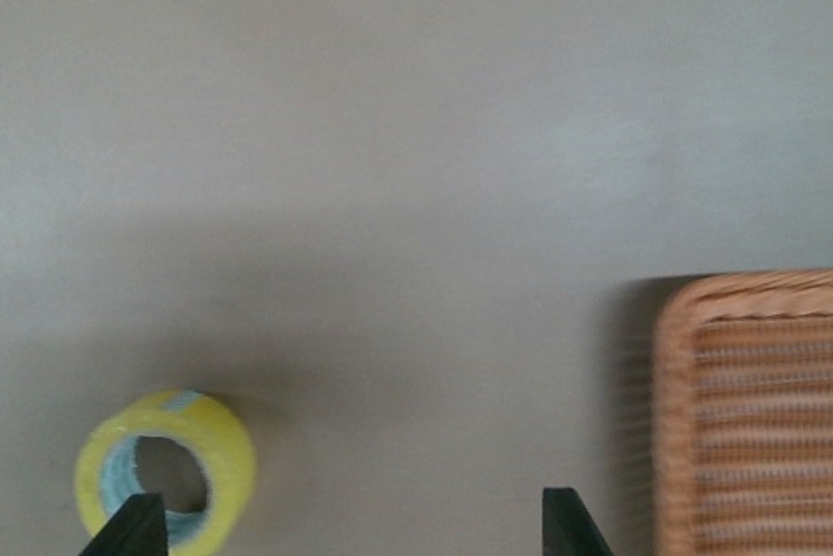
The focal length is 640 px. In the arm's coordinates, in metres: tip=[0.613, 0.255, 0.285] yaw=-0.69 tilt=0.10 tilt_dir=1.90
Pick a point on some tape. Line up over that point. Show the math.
Tape: pixel (189, 419)
Spot straight below the gripper: (411, 330)
Error right in the image ~ -0.135 m
Error up in the image ~ -0.047 m
Image right, in the arm's axes = (cos(yaw), sin(yaw)) = (cos(-0.69), sin(-0.69)) = (0.771, -0.637)
Image up, in the arm's axes = (-sin(yaw), cos(yaw)) = (0.637, 0.771)
Move = error right * image right + error up * image up = -0.135 * (0.771, -0.637) + (-0.047) * (0.637, 0.771) = (-0.134, 0.050) m
New position = tip + move = (0.613, 0.255) + (-0.134, 0.050) = (0.479, 0.305) m
Length of the move = sqrt((-0.134)**2 + 0.050**2) = 0.143 m
Lined up before the move (within 0.02 m)? 0.143 >= 0.02, so no
